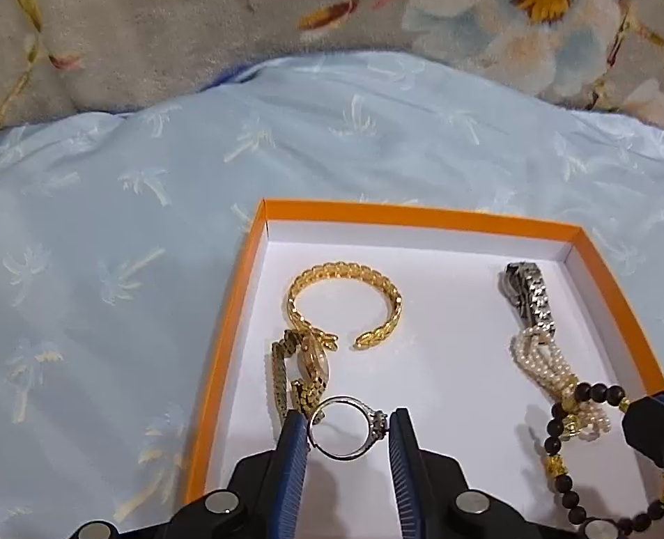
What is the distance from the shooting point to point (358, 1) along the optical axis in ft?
1.07

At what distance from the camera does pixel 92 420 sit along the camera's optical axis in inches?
6.52

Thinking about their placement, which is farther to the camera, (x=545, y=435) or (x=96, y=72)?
(x=96, y=72)

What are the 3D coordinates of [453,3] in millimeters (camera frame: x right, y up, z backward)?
(107, 243, -323)

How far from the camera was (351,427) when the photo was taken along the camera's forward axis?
17.4cm

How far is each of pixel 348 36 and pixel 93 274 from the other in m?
0.30

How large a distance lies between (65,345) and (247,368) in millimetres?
104

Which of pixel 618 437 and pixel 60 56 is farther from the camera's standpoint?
pixel 60 56

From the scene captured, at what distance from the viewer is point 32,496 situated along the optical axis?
13.2 cm

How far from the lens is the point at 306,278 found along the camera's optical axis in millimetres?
234

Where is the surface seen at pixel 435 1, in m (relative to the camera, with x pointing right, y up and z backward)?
(0.089, 0.244, -0.324)

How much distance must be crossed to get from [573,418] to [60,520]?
0.767 feet

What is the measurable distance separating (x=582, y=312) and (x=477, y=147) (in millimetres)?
152

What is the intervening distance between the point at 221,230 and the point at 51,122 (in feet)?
0.91

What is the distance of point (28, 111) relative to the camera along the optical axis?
35.9 cm

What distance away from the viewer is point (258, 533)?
0.07 metres

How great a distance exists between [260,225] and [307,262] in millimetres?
34

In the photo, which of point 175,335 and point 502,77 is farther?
point 502,77

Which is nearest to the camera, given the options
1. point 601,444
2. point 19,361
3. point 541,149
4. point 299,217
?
point 601,444

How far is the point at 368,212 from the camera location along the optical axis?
0.25 meters

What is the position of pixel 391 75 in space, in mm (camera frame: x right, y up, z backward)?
(51, 174, -352)

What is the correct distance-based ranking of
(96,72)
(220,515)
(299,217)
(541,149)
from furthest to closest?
(96,72), (541,149), (299,217), (220,515)

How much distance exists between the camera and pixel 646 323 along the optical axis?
22.5 cm
